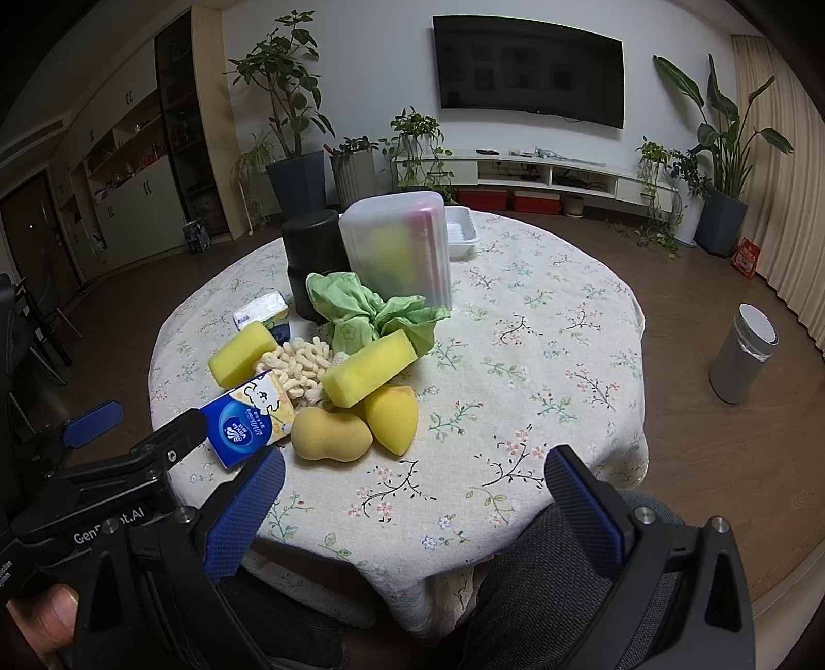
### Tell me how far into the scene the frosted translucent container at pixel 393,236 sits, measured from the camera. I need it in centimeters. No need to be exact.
Approximately 28 centimetres.

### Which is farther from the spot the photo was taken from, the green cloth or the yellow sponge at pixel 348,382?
The green cloth.

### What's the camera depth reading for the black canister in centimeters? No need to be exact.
Approximately 31 centimetres.

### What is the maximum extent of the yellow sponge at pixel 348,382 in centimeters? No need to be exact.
Approximately 7 centimetres.

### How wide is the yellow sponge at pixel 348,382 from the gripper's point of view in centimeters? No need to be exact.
Approximately 3 centimetres.

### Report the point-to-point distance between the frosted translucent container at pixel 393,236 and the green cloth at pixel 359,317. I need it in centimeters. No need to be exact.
Approximately 9 centimetres.

